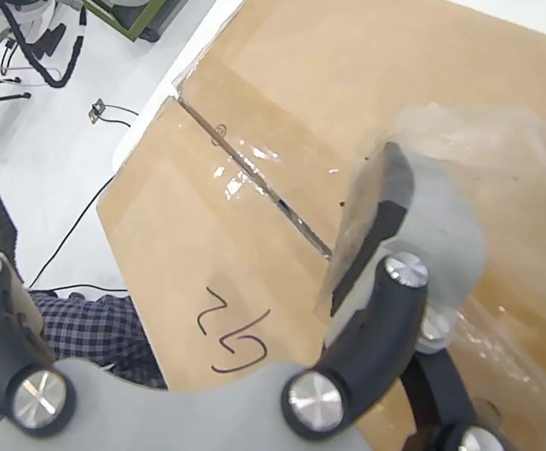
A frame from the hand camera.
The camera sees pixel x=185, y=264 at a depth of 22.6 cm.
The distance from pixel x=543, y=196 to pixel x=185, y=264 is 17.3 cm.
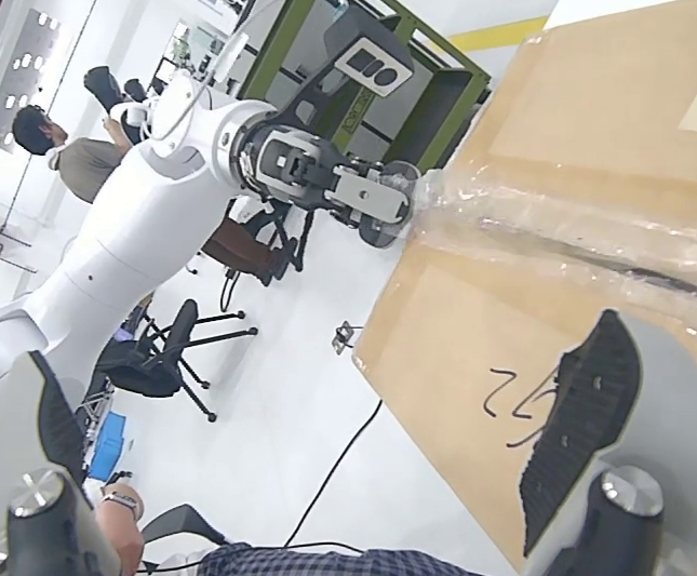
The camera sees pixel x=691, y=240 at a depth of 18.5 cm.
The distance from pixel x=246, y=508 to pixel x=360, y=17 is 212.9 cm.
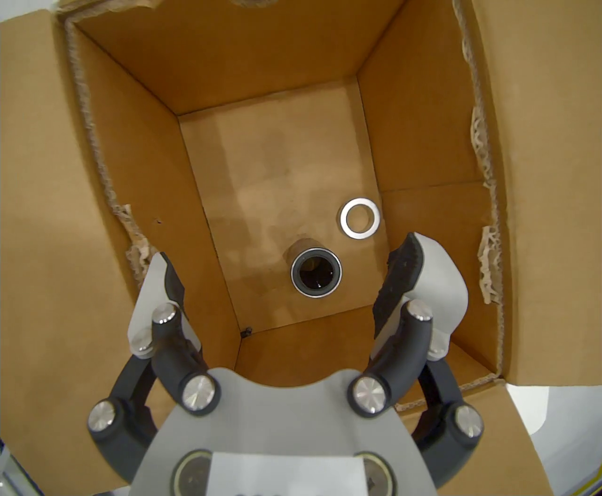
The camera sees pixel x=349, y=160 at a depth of 27.2 cm.
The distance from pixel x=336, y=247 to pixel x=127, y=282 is 22.1 cm.
